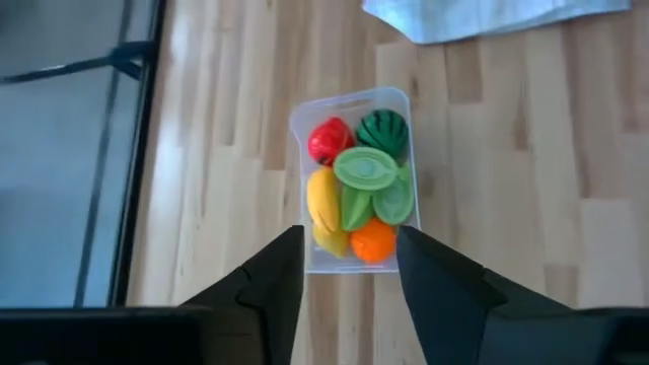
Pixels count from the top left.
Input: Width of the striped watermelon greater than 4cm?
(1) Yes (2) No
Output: 1
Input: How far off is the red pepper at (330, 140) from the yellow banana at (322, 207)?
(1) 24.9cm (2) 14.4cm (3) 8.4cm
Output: 3
